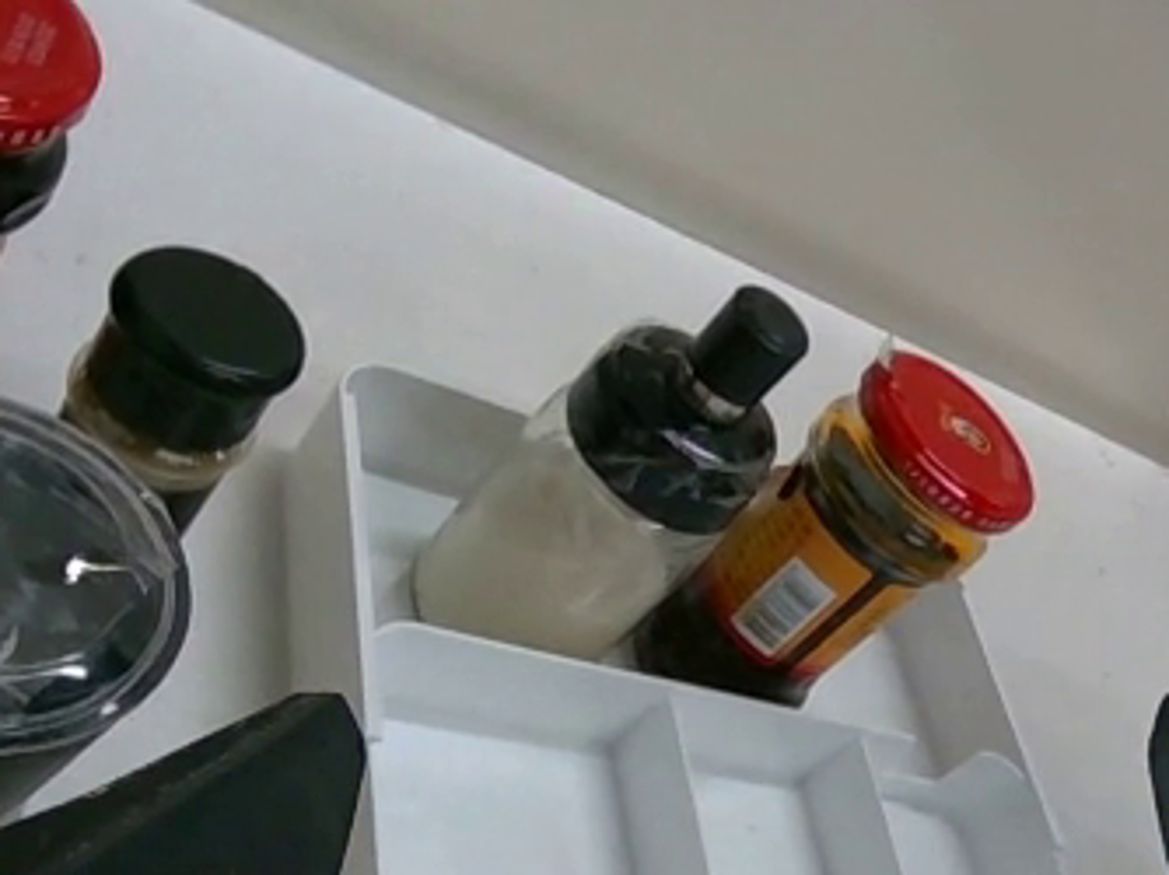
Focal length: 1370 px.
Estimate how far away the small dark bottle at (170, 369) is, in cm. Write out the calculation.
Physical size ≈ 3.5 cm
Edge pixels: (107, 326), (257, 428)
Size in pixels = √((257 − 107)² + (428 − 326)²) = 181 px
Distance from the camera = focal length × physical size ÷ size in pixels = 1370 × 3.5 ÷ 181 = 26.5 cm
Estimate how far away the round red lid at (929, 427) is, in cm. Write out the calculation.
Physical size ≈ 6.3 cm
Edge pixels: (870, 368), (1021, 519)
Size in pixels = √((1021 − 870)² + (519 − 368)²) = 214 px
Distance from the camera = focal length × physical size ÷ size in pixels = 1370 × 6.3 ÷ 214 = 40.3 cm
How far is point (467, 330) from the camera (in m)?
0.52
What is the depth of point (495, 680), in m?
0.38
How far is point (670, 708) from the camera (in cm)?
41.2
